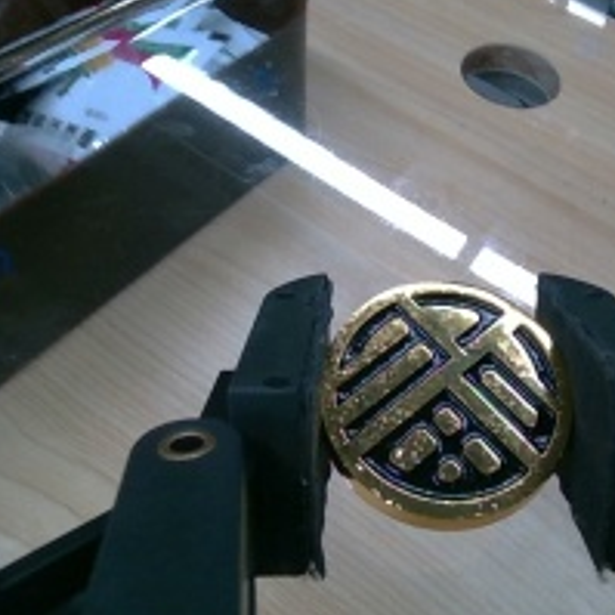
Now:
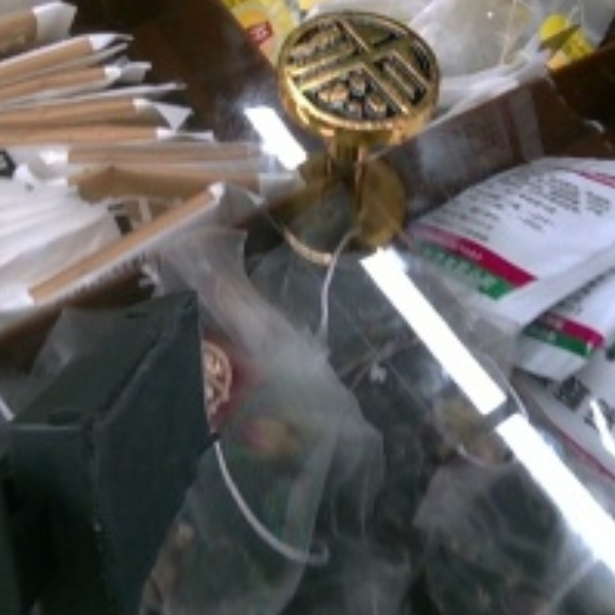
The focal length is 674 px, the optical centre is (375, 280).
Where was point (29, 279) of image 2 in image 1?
out of view
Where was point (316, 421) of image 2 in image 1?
out of view
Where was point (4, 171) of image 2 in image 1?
out of view
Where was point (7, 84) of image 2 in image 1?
out of view
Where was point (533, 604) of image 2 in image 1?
out of view
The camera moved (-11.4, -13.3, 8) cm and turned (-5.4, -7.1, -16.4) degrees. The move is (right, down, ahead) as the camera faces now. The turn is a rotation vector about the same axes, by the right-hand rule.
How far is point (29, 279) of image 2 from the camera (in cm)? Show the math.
In image 1: out of view, so can't triangulate
Depth by eye: about 13.8 cm
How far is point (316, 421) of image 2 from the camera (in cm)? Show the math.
In image 1: out of view, so can't triangulate
Depth by eye: about 12.8 cm
